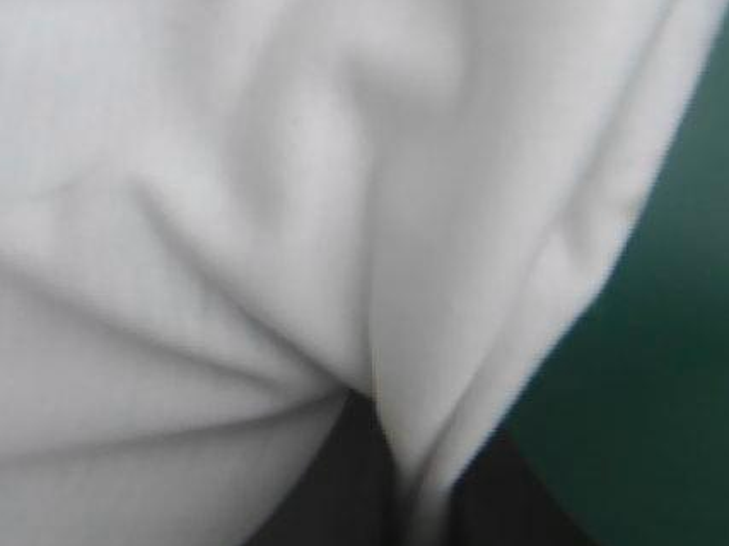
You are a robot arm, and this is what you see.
[INFO] d(the surface at 449,296, the surface at 547,198): 17 mm
[INFO] the surface at 393,306 distance from viewpoint: 110 mm
[INFO] the surface at 391,46 distance to camera: 105 mm
[INFO] depth reading for the surface at 274,538: 82 mm
[INFO] viewer distance to the surface at 238,2: 107 mm
[INFO] line length the surface at 274,538 to the surface at 391,46: 59 mm
[INFO] the surface at 238,2 distance from the surface at 393,306: 44 mm
